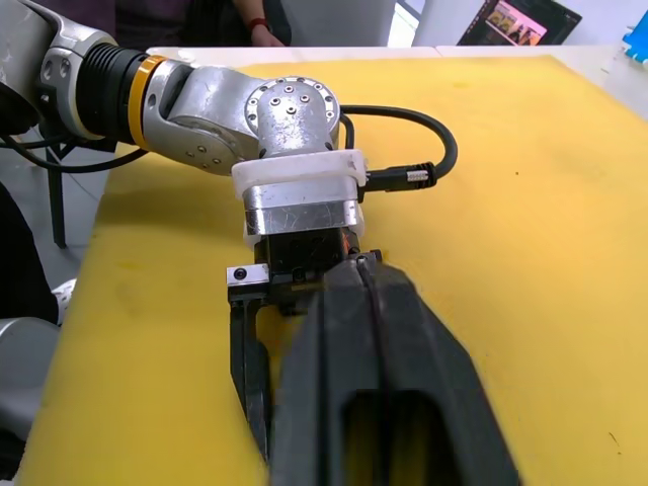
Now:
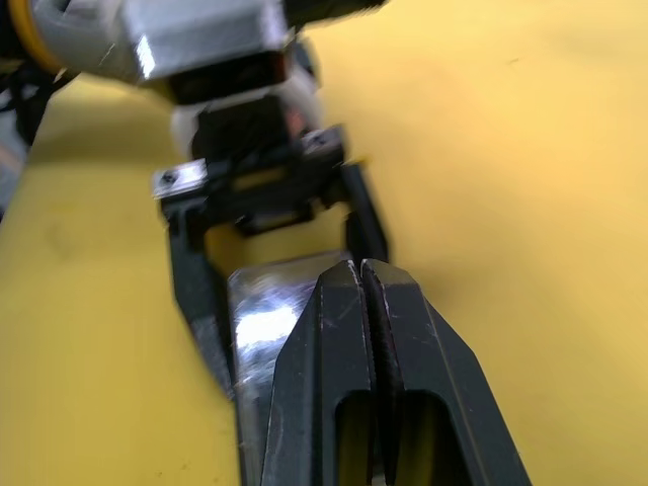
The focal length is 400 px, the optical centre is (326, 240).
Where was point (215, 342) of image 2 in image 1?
[261, 416]
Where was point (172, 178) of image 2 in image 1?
[241, 275]
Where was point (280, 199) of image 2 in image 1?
hidden
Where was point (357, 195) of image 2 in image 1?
hidden
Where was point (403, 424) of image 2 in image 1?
on the gripper
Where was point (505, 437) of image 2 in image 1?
on the gripper
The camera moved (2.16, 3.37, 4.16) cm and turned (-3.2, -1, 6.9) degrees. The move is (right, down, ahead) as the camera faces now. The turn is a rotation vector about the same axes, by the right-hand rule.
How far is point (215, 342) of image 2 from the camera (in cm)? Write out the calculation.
In image 1: (261, 416)
Lens distortion: small
With the camera's turn undone = (261, 416) rotated by (3.2, 1, -6.9) degrees = (289, 396)
Disparity in x = 289 - 215 = 74 px
Pixels from centre = 289 - 326 = -37 px
Depth = (focal length * move right - pixels from centre * move ahead) / disparity = (400 * 2.16 - (-37) * 4.16) / 74 = (864 - (-153.92)) / 74 = 1017.92 / 74 = 13.8 cm
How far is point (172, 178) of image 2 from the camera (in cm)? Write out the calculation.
In image 1: (241, 275)
Lens distortion: small
With the camera's turn undone = (241, 275) rotated by (3.2, 1, -6.9) degrees = (252, 262)
Disparity in y = 262 - 178 = 84 px
Pixels from centre = 262 - 240 = 22 px
Depth = (focal length * move down - pixels from centre * move ahead) / disparity = (400 * 3.37 - 22 * 4.16) / 84 = (1348 - 91.52) / 84 = 1256.48 / 84 = 15.0 cm
